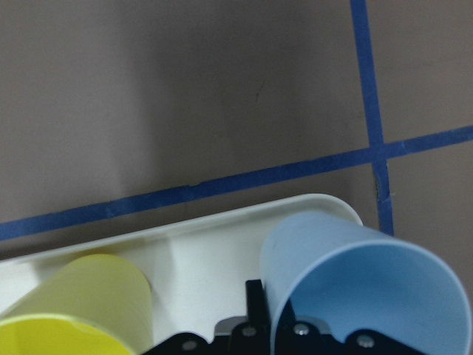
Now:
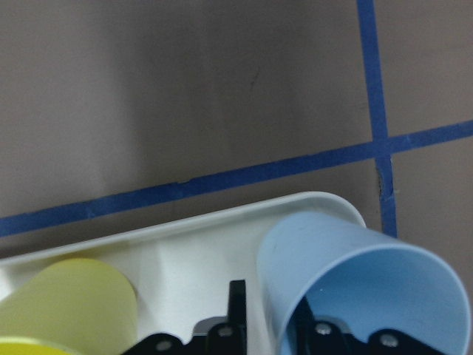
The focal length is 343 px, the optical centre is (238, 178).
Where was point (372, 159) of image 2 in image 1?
[369, 164]
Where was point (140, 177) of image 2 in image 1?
[155, 181]
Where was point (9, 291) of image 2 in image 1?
[37, 283]
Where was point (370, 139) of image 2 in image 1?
[367, 145]
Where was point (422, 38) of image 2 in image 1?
[414, 52]
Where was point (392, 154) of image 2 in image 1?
[387, 159]
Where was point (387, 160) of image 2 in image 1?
[383, 165]
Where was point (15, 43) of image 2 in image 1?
[45, 60]
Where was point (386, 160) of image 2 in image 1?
[383, 164]
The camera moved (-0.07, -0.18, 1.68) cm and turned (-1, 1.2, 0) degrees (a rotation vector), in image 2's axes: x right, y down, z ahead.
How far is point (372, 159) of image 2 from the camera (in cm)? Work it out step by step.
In image 1: (369, 164)
Lens distortion: small
Corrected for the turn = (369, 164) rotated by (1, -1.2, 0) degrees = (361, 158)
Shift in x = 361 - 372 = -11 px
Pixels from centre = 361 - 238 = 123 px
Depth = (focal length * move right - pixels from centre * move ahead) / shift = (343 * (-0.07) - 123 * 1.68) / (-11) = (-24.01 - 206.64) / (-11) = -230.65 / (-11) = 21.0 cm
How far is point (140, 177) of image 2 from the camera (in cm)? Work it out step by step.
In image 1: (155, 181)
Lens distortion: small
Corrected for the turn = (155, 181) rotated by (1, -1.2, 0) degrees = (147, 175)
Shift in x = 147 - 140 = 7 px, too small to triangulate
Estimated depth ≈ 18.4 cm
